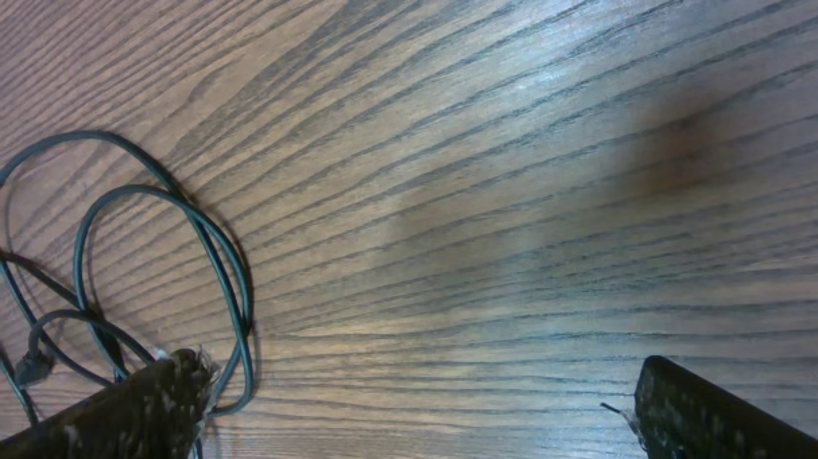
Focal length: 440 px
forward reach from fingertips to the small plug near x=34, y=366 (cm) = 16
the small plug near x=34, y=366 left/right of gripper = left
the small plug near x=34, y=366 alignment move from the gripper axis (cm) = left 28, then down 15
